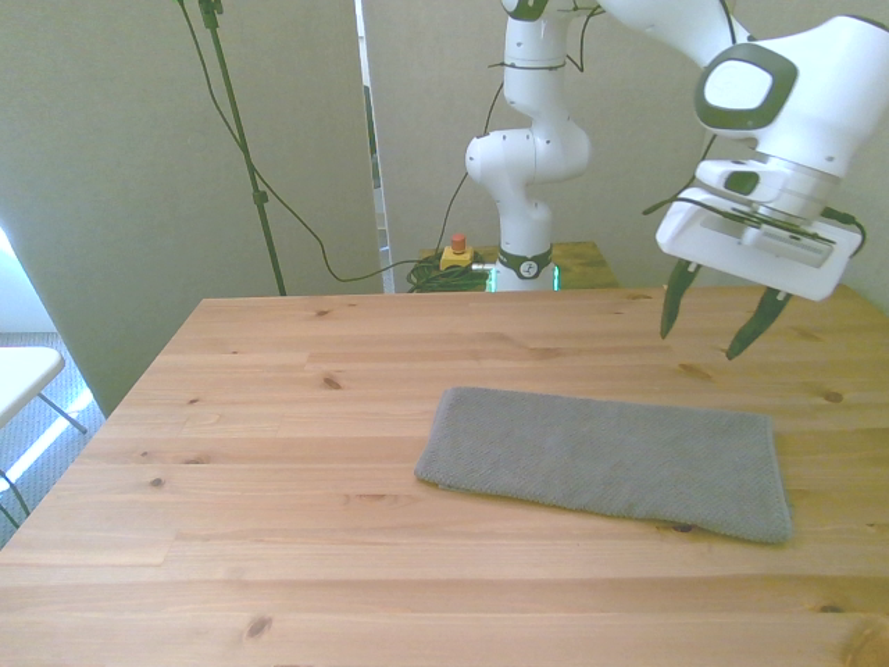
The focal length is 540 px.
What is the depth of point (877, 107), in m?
0.50
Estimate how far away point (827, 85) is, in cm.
50.4
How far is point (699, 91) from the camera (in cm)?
59.6
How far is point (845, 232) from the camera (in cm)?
57.1
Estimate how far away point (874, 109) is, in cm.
49.9
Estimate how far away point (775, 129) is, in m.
0.55
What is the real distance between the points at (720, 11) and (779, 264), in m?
0.34
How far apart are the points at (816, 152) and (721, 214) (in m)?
0.10
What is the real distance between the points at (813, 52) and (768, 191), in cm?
13.1
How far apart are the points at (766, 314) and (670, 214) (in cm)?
16.4
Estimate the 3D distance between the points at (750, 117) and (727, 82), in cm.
4.7
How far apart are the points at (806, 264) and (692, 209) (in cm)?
14.3
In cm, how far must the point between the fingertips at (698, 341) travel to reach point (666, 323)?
5.1
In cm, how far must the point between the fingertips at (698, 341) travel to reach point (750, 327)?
5.8
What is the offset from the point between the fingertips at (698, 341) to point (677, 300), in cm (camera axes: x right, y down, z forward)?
-3.8, -4.7, -2.9
